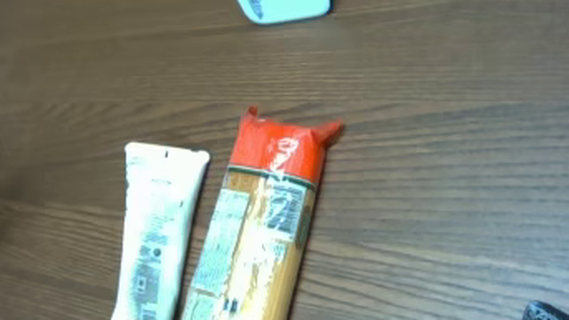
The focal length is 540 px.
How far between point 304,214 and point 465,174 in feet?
0.407

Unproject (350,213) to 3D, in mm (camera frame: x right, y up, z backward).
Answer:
(52, -41, -431)

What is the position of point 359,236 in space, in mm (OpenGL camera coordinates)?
(57, -58, -422)

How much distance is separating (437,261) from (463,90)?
0.139 m

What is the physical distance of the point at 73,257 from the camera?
520mm

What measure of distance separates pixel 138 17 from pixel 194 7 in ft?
0.265

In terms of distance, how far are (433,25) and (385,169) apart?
0.139 metres

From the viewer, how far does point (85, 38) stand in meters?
0.653

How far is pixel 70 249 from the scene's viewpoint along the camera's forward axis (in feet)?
1.723

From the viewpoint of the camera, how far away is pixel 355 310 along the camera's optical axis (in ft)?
1.315

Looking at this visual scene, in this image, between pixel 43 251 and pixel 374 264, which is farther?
pixel 43 251

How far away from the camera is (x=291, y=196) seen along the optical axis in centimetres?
42.0

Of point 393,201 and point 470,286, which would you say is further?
point 393,201

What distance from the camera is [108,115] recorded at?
581 mm

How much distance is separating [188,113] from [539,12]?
0.327 m

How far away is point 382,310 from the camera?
1.292ft

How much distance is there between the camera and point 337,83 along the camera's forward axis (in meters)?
0.484

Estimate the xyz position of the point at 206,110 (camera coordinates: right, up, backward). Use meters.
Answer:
(-0.078, 0.050, -0.530)

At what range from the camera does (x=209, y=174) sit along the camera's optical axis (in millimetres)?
497

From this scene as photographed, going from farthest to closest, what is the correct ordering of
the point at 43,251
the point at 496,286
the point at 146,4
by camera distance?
the point at 146,4, the point at 43,251, the point at 496,286

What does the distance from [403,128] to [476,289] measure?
136mm

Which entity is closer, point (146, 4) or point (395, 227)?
point (395, 227)

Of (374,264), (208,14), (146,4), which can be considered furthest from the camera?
(146,4)
